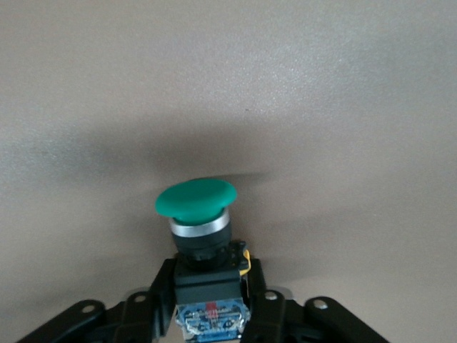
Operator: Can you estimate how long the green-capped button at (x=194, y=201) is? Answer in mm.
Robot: 39mm.
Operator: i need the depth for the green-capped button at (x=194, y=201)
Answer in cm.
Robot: 12.7cm.
